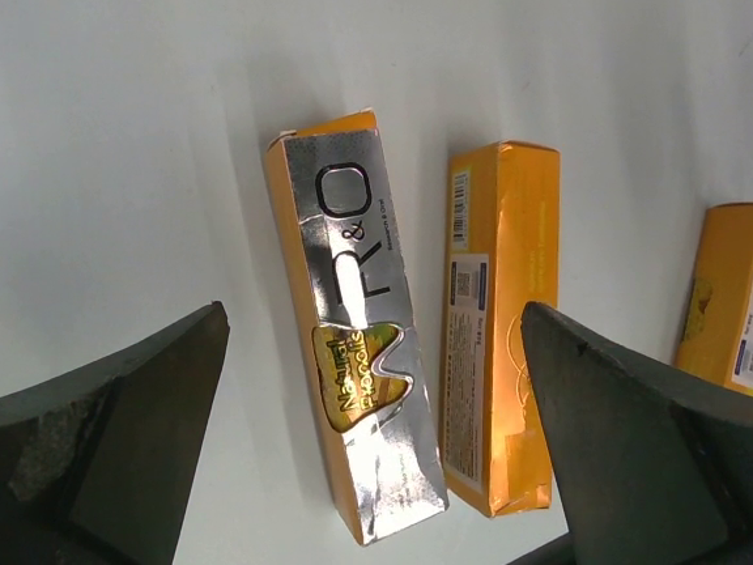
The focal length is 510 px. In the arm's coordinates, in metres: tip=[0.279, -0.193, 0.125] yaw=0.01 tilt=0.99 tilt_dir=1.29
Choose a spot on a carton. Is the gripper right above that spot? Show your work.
Carton: pixel (326, 171)
Going straight down, the gripper lands at: (297, 303)
Offset right in the image ~ 0.009 m
Offset up in the image ~ 0.057 m
Image right, in the arm's axes = (cos(yaw), sin(yaw)) = (cos(0.01), sin(0.01)) = (1.000, 0.010)
Image up, in the arm's axes = (-sin(yaw), cos(yaw)) = (-0.010, 1.000)
Move = offset right * image right + offset up * image up = 0.009 * (1.000, 0.010) + 0.057 * (-0.010, 1.000) = (0.008, 0.057) m
Goal = tip + move = (0.279, -0.193) + (0.008, 0.057) = (0.287, -0.136) m
Distance to move = sqrt(0.008**2 + 0.057**2) = 0.058 m
Lined up (within 0.02 m)? 0.058 >= 0.02, so no
